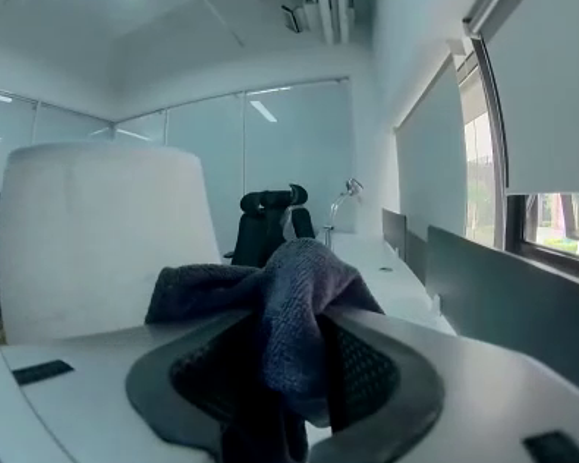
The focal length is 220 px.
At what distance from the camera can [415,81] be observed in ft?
3.216

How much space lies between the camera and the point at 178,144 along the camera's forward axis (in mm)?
2550

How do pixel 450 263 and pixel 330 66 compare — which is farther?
pixel 330 66

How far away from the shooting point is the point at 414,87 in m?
1.050

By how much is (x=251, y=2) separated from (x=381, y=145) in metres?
2.476

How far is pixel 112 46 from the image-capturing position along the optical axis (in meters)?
2.245

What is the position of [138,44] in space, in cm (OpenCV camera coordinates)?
(-244.7, -284.6, 233.7)

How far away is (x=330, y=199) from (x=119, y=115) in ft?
11.473

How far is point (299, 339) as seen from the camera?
8.7cm

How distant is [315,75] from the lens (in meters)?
2.026

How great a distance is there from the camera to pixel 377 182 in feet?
6.908

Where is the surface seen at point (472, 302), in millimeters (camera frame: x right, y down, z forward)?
(403, 172, 404)

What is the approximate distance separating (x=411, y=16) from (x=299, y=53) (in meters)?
1.731

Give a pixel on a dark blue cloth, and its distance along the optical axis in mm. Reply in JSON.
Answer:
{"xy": [274, 311], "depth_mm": 92}

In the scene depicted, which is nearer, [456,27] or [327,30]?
[456,27]

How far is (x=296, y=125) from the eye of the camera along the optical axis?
218.9cm

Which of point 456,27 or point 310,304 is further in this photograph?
point 456,27

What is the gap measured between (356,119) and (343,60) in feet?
2.315
